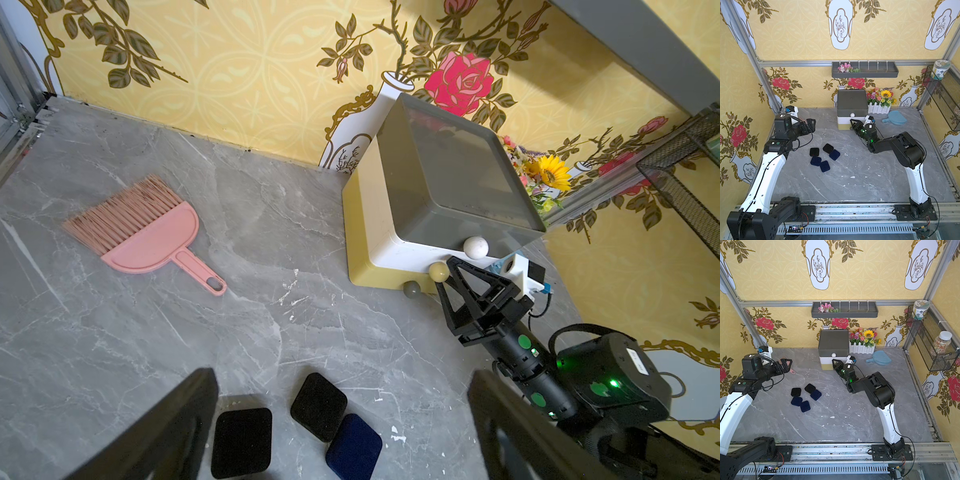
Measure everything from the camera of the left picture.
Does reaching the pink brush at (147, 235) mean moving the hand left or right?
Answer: left
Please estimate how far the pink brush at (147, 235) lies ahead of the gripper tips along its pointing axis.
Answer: 0.253 m more.
